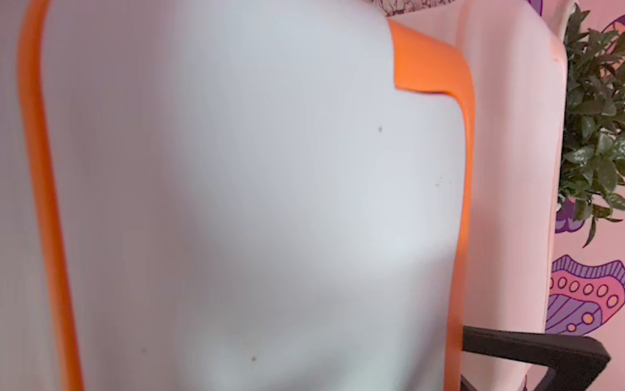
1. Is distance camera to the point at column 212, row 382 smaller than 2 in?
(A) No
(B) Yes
(A)
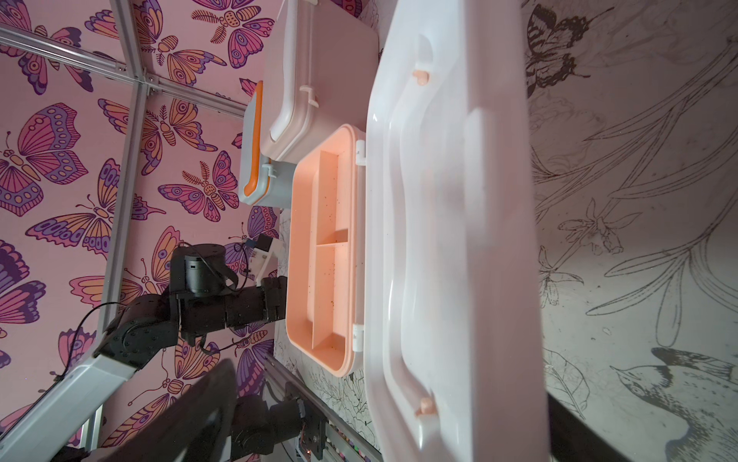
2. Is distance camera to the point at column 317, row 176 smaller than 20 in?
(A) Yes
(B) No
(A)
